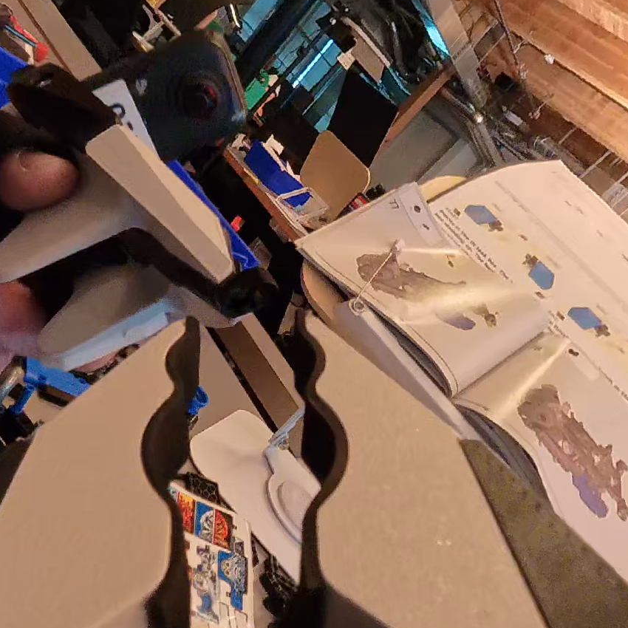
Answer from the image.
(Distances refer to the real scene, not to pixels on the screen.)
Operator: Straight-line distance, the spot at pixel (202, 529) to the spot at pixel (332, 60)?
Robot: Close to 476.2 cm.
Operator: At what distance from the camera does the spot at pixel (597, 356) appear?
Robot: The spot at pixel (597, 356) sits about 53.0 cm away.
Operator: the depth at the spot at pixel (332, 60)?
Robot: It's roughly 473.0 cm from the lens.
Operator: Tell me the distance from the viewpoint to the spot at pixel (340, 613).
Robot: Maybe 6.7 cm.
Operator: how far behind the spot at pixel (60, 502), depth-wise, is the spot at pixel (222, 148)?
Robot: Estimated 241.3 cm.
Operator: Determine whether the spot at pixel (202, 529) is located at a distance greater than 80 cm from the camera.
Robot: No.
